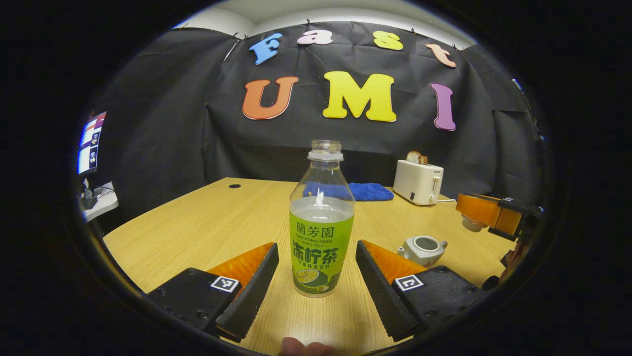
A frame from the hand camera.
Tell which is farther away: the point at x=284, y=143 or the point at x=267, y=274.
the point at x=284, y=143
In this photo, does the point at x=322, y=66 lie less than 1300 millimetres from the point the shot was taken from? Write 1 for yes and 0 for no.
1
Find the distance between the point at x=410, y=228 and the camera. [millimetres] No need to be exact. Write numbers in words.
three hundred nine millimetres
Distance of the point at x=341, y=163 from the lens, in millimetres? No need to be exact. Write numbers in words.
six hundred thirty millimetres
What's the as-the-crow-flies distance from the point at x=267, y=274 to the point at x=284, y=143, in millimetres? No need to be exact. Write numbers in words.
six hundred twenty-five millimetres
